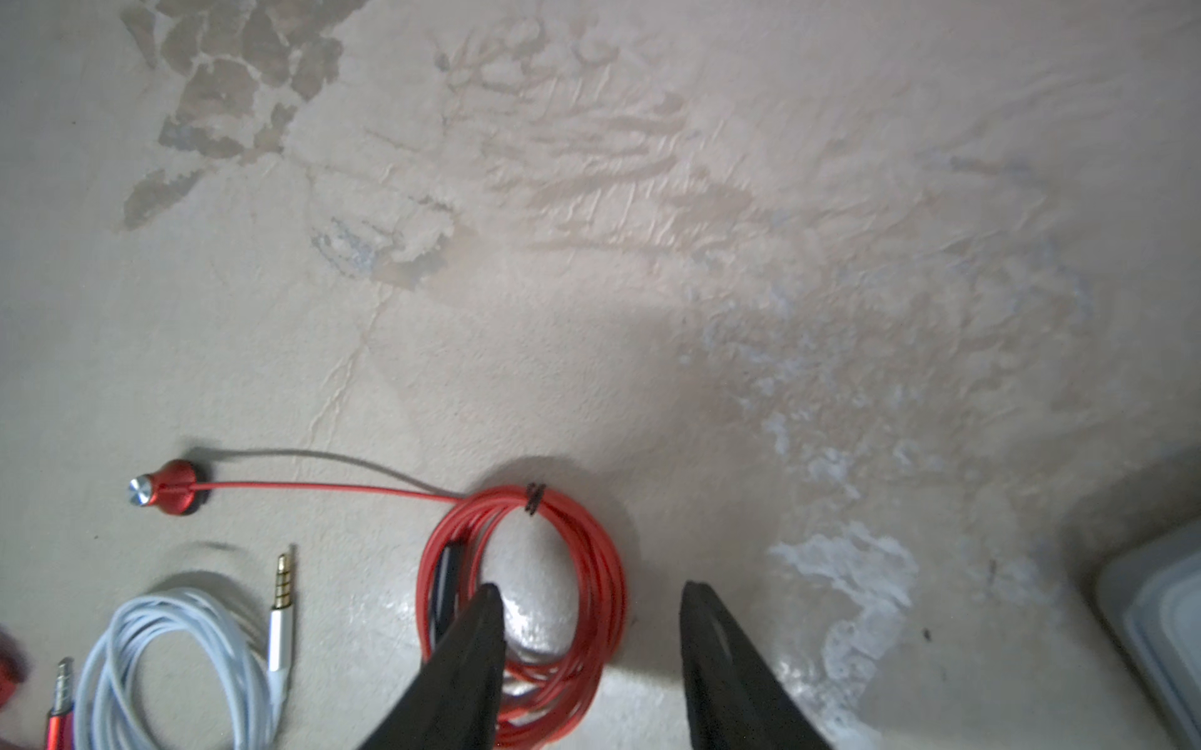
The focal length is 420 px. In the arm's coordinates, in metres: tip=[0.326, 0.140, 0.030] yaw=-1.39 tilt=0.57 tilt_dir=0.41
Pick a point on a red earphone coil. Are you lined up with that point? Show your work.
Red earphone coil: pixel (560, 511)
Spot straight below the gripper: (604, 588)
Offset right in the image ≈ -0.011 m
Offset up in the image ≈ 0.018 m
Image right, in the arm's axes = (cos(yaw), sin(yaw)) = (cos(-1.39), sin(-1.39)) = (0.180, -0.984)
Image up, in the arm's axes = (-sin(yaw), cos(yaw)) = (0.984, 0.180)
Move = offset right * image right + offset up * image up = -0.011 * (0.180, -0.984) + 0.018 * (0.984, 0.180) = (0.016, 0.014) m
New position = tip + move = (0.326, 0.140) + (0.016, 0.014) = (0.342, 0.154) m
Length of the move = sqrt(0.016^2 + 0.014^2) = 0.021 m
Lined up (within 0.02 m)? 0.021 >= 0.02, so no
